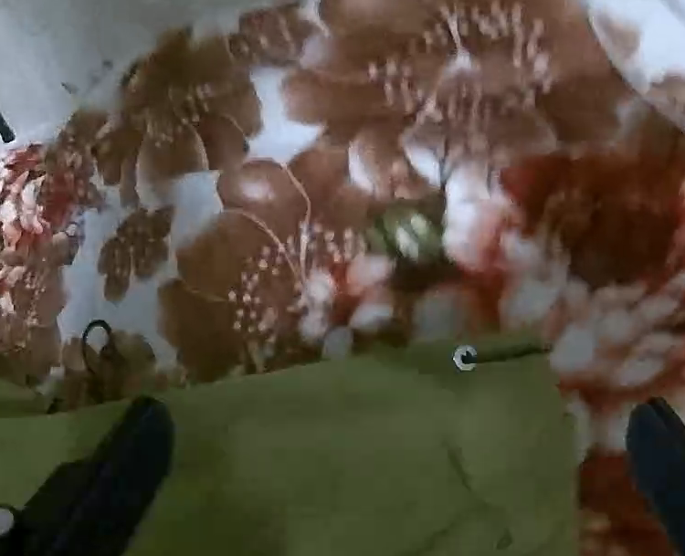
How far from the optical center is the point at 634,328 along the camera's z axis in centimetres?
23.7

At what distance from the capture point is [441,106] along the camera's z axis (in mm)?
306

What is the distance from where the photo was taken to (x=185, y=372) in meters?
0.356

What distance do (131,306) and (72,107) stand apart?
0.262 m

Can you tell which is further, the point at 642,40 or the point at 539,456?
the point at 642,40

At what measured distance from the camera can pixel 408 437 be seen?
225mm

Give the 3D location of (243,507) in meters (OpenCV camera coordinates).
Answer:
(-0.045, 0.101, 0.231)

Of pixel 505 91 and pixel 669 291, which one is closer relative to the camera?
pixel 669 291

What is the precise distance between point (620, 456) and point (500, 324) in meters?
0.088

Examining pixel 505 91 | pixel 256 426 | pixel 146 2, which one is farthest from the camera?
pixel 146 2

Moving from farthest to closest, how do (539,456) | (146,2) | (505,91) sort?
(146,2)
(505,91)
(539,456)

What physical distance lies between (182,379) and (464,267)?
19.8 cm

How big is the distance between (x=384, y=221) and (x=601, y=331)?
13.3 cm

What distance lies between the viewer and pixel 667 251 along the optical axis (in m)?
0.235

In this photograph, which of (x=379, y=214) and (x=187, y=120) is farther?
(x=187, y=120)

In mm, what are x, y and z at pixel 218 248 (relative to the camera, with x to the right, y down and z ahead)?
(-83, -19, 367)

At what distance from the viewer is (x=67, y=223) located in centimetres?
49.0

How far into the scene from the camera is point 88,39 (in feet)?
1.481

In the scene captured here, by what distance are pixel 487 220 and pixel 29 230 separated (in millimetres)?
464

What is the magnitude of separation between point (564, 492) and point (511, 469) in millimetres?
25

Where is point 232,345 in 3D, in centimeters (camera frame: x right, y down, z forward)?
(-6.9, 4.2, 34.3)

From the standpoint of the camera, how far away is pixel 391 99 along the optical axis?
32.1 centimetres

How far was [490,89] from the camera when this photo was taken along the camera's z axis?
29.4 centimetres
